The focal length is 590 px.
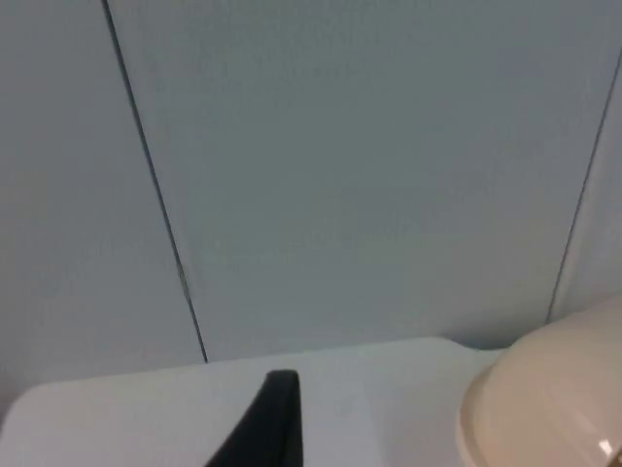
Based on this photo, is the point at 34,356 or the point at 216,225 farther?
the point at 34,356

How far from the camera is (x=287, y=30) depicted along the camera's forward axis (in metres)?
0.444

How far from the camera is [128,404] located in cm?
65.5

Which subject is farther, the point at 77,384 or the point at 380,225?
the point at 77,384

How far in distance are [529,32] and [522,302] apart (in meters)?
0.319

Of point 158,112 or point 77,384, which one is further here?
point 77,384

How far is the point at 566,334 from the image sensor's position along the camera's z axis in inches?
15.61

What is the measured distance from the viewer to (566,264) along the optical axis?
644 mm

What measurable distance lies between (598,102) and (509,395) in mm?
271

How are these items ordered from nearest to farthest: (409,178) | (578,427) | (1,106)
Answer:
(578,427), (1,106), (409,178)

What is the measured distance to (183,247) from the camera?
0.573m

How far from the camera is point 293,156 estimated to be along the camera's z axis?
1.700ft

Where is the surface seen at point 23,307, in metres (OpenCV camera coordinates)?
(-0.290, 0.064, 0.600)

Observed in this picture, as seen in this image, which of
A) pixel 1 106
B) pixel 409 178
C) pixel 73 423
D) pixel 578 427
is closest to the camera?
pixel 578 427

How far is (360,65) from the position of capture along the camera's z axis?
0.470 meters

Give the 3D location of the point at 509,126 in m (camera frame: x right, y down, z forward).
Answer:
(0.171, -0.102, 0.525)

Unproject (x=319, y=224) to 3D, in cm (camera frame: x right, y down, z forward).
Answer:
(0.4, -1.9, 57.3)

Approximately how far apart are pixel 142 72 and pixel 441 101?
0.241 metres

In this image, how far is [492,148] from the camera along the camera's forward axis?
0.538 meters

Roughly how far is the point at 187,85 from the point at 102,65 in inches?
2.43

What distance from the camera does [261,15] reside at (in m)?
0.434

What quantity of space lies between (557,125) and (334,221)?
215mm

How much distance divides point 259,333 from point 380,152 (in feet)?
0.845
